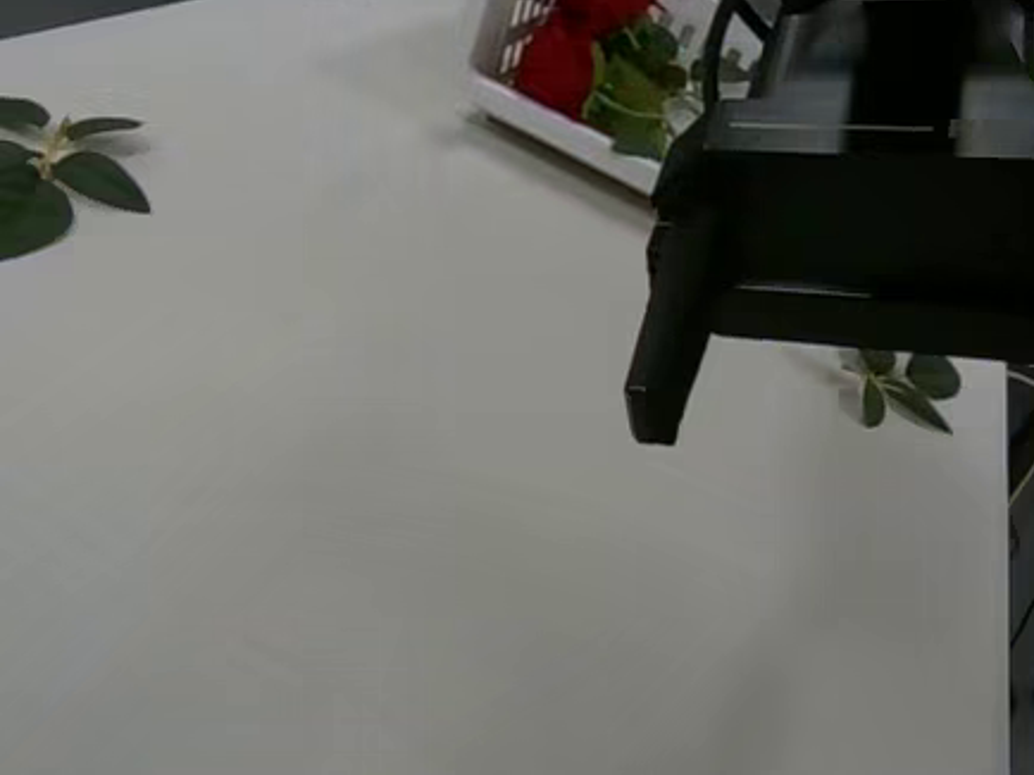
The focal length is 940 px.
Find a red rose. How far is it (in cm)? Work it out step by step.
Pixel: (558, 67)
Endpoints: (544, 103), (574, 30)
Size in pixels = sqrt((574 - 544)^2 + (103 - 30)^2) = 79 px
Real size: about 6.2 cm
Distance from the camera = focal length * real size / size in pixels = 940 * 6.2 / 79 = 73.8 cm
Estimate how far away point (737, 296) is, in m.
0.238
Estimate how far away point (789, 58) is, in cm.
23.7
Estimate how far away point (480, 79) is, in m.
0.718
